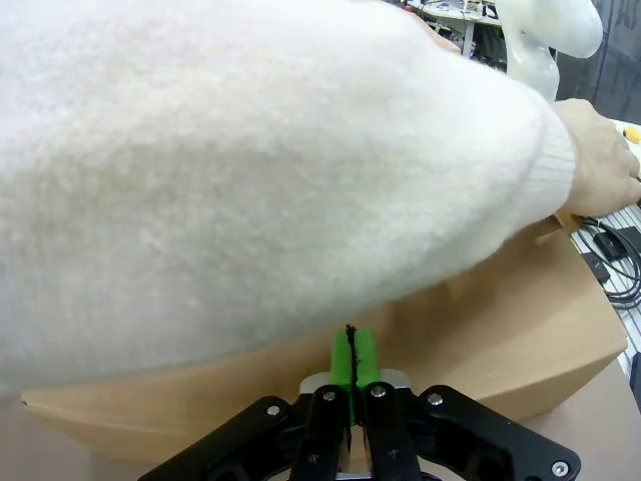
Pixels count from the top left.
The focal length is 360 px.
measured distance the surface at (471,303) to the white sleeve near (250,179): 16 cm
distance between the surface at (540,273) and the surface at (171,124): 22 cm
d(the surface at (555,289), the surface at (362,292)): 16 cm
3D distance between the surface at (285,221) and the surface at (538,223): 22 cm
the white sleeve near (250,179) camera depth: 7 cm
